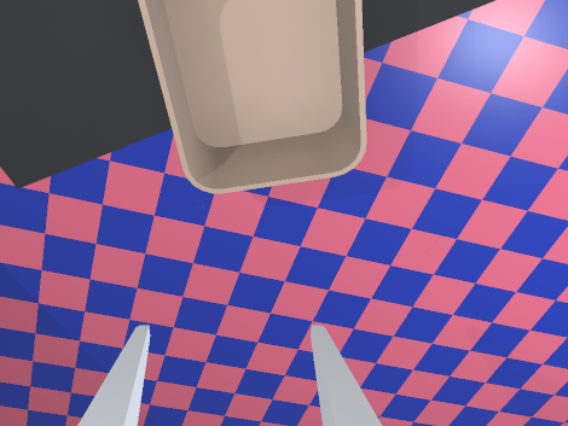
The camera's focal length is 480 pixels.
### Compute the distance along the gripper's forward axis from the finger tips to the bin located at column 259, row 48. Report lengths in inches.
Roughly 8.5 in.

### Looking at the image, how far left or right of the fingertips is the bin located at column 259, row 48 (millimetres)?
Roughly 18 mm to the right for the bin located at column 259, row 48.

